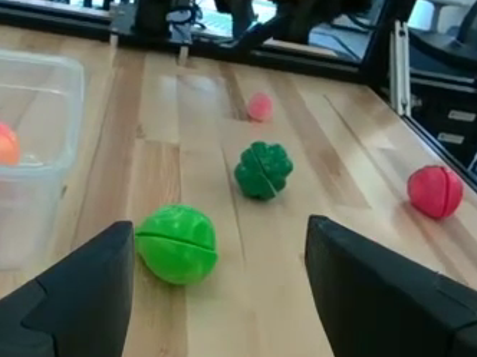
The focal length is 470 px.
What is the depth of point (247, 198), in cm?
40.8
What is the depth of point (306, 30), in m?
0.481
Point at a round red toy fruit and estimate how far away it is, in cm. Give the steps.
Location: (436, 184)
Edge pixels: (434, 165), (434, 218)
Size in pixels = 218 - 165 = 53 px
Real size: about 4.9 cm
Distance = focal length * real size / size in pixels = 470 * 4.9 / 53 = 43.5 cm
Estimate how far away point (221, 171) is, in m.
0.440
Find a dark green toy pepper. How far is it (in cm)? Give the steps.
Location: (263, 168)
Edge pixels: (250, 196), (276, 144)
Size in pixels = sqrt((276 - 250)^2 + (196 - 144)^2) = 58 px
Real size: about 5.0 cm
Distance = focal length * real size / size in pixels = 470 * 5.0 / 58 = 40.5 cm
